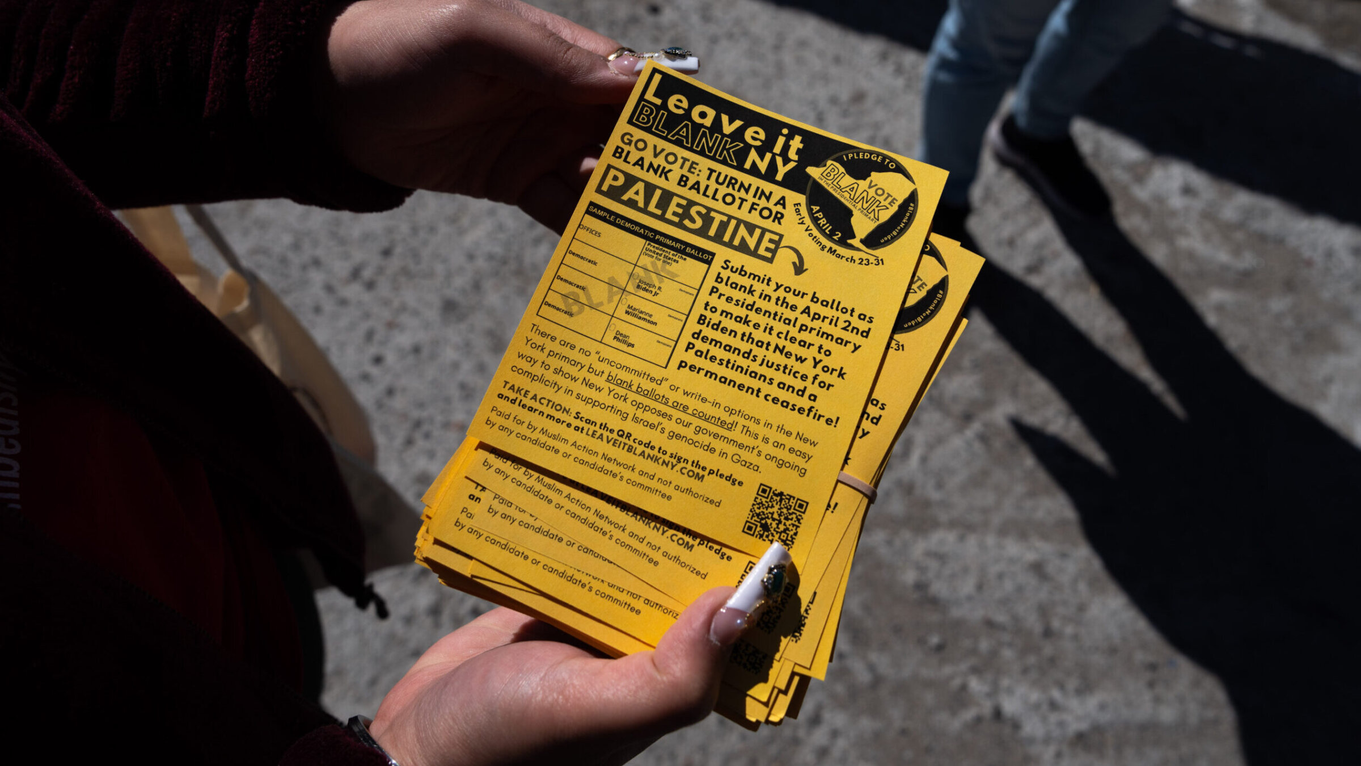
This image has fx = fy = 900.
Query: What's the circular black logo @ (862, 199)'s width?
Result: 3.7 centimetres
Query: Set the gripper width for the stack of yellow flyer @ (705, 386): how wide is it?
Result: 12.7 centimetres
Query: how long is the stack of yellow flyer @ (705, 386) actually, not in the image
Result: 18.3 centimetres
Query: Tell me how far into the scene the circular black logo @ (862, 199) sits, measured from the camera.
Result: 30.3 centimetres
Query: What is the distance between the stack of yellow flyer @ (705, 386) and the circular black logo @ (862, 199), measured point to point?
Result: 8.3 centimetres
